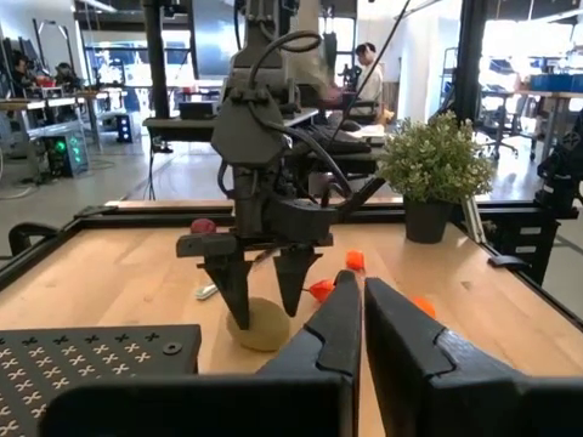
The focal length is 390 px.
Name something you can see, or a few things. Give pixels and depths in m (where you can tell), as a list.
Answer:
- potted plant [434,170]: 0.590 m
- brownish-green oval fruit [260,327]: 0.411 m
- dark red fruit [203,227]
- wooden table [88,273]: 0.586 m

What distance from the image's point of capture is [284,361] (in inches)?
2.47

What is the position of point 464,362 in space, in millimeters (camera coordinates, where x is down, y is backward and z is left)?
(23, -59, -27)

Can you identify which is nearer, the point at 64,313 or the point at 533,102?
the point at 64,313

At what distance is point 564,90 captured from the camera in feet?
11.992

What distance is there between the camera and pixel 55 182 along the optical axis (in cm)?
428.5

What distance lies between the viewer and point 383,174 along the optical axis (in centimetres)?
65.2

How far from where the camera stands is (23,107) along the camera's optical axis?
4.002 meters

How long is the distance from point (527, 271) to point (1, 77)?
16.461 ft

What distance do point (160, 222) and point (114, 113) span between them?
5320 millimetres

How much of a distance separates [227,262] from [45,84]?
5097 millimetres

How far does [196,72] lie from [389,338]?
44.26 inches

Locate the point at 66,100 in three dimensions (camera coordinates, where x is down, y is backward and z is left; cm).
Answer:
(-132.2, -458.0, 250.8)

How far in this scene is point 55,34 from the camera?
15.889ft

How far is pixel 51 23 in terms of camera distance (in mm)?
4727

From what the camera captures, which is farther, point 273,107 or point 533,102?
point 533,102

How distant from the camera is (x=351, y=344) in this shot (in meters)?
0.068

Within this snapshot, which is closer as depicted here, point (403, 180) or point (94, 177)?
point (403, 180)
